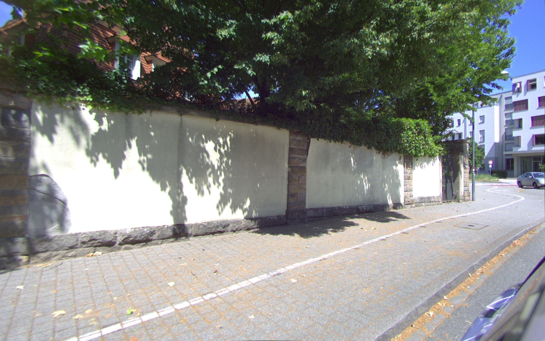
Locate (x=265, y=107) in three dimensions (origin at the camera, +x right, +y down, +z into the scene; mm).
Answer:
(-103, -1581, 7776)

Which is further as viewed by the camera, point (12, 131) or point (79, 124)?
point (79, 124)

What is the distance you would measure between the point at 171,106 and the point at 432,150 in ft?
32.8

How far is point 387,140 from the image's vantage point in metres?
9.01

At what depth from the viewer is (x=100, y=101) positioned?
4501 mm

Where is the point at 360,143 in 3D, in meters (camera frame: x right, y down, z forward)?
(2.74, -0.67, 8.42)

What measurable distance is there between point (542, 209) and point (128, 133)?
14265mm

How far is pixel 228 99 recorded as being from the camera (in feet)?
19.3

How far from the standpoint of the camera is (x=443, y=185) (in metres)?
12.2

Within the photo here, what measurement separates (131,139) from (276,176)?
3211 millimetres

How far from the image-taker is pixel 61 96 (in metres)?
4.21

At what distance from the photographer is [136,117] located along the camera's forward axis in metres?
4.89

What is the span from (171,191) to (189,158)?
693 millimetres

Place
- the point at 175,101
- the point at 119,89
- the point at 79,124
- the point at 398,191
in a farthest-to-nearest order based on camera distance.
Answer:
the point at 398,191, the point at 175,101, the point at 119,89, the point at 79,124

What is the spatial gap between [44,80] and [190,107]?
7.16 ft

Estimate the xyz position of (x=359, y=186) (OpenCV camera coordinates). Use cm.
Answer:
(275, 57, 855)

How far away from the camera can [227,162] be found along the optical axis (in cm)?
594

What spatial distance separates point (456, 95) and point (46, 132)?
521 inches

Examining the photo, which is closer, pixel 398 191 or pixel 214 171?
pixel 214 171

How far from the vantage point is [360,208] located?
838 centimetres

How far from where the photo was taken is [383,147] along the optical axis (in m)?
9.04

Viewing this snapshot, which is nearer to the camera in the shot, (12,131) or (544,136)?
(12,131)

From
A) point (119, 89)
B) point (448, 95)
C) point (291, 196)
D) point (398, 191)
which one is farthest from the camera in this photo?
point (448, 95)
